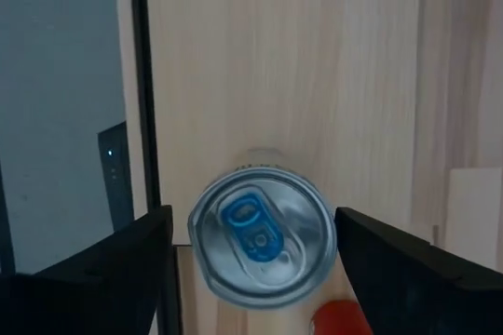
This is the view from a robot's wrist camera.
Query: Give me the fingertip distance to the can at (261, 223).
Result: My estimate: 0.7 cm.
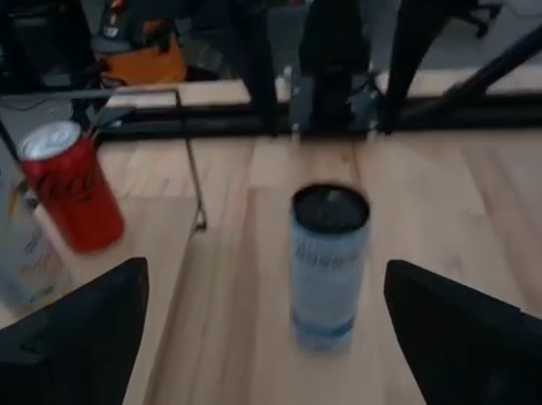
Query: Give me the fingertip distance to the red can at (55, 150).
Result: My estimate: 30.1 cm.
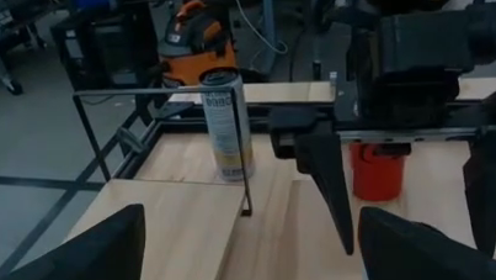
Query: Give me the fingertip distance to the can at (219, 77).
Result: My estimate: 42.0 cm.
